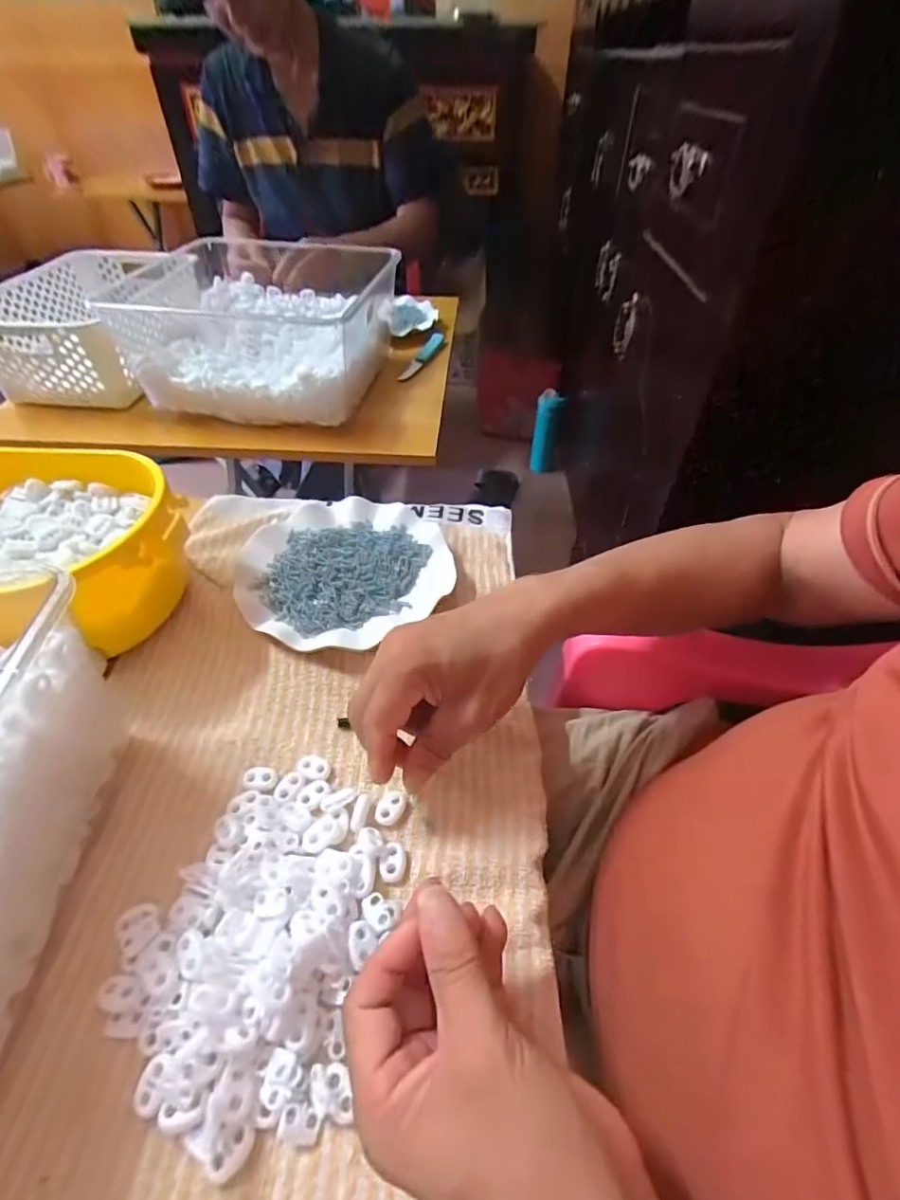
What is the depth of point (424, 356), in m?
0.822
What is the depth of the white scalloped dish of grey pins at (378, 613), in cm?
46.6
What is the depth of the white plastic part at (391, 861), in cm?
31.0
